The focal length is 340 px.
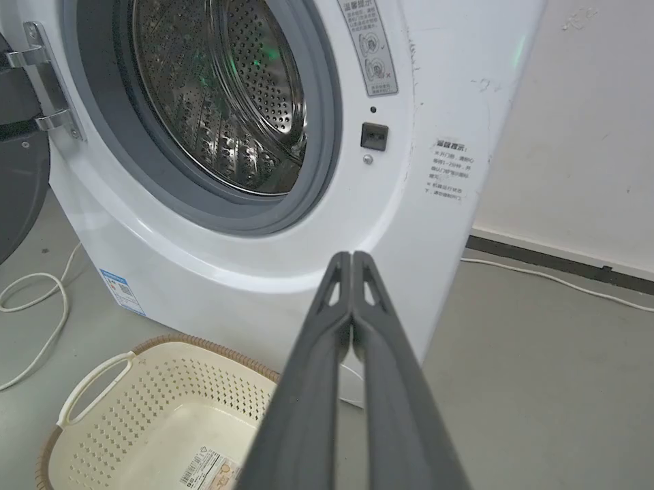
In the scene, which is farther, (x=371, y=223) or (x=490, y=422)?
(x=490, y=422)

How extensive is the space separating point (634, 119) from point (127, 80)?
0.85 m

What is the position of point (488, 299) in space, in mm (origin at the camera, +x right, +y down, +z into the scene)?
(360, 121, 720)

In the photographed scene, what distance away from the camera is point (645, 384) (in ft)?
1.84

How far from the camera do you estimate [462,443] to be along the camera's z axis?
52.3cm

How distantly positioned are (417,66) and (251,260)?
0.31 meters

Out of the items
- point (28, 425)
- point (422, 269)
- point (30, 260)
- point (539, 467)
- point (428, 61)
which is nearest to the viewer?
point (428, 61)

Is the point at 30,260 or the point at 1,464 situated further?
the point at 30,260

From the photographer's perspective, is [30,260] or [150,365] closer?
[150,365]

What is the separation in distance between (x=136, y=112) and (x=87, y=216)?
0.19m

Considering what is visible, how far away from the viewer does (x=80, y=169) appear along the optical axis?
20.15 inches

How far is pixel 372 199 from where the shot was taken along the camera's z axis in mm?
345

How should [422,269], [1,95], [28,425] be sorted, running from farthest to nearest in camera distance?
[28,425], [1,95], [422,269]

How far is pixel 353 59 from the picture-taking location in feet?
0.94

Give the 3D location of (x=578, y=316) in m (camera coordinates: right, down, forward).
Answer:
(0.541, 0.152, 0.675)

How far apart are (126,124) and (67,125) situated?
74 millimetres

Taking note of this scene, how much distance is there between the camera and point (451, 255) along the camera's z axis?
32.2cm

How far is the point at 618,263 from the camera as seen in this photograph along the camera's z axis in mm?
697

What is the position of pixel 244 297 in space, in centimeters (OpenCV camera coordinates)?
(-11.7, 7.6, 48.3)

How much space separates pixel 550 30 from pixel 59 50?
0.76 m

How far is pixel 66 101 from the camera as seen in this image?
461 millimetres

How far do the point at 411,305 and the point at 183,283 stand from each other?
0.35 m

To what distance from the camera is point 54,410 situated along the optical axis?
58.1cm
